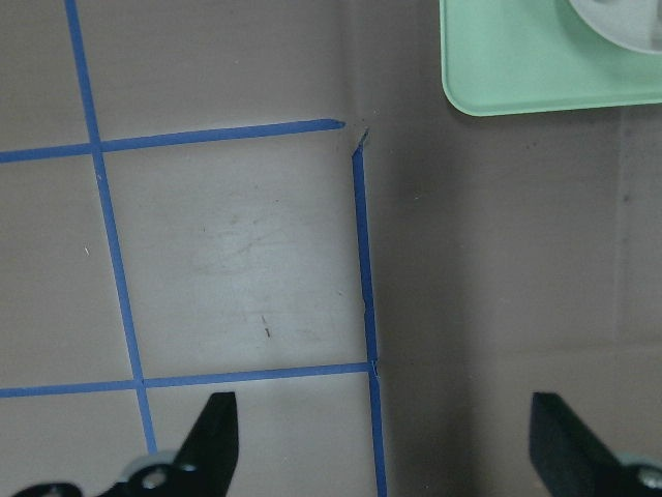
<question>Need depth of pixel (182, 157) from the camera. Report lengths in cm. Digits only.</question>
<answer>43.9</answer>
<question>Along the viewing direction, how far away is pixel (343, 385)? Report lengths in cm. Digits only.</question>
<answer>48.1</answer>
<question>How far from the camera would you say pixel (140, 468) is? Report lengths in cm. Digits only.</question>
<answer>49.7</answer>
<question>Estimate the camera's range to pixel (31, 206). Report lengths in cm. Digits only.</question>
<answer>45.1</answer>
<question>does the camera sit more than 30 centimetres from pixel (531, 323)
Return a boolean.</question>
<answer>True</answer>
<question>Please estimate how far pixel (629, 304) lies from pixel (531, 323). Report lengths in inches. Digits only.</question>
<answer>3.7</answer>
